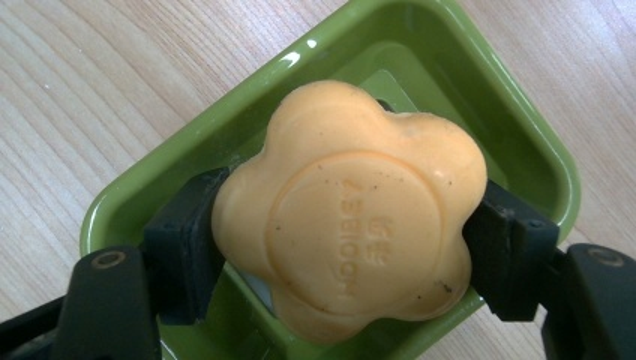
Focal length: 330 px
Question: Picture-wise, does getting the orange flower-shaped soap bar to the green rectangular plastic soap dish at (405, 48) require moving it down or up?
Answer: up

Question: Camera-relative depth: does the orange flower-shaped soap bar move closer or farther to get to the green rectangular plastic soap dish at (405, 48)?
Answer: farther

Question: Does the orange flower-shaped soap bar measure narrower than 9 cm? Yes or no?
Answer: yes

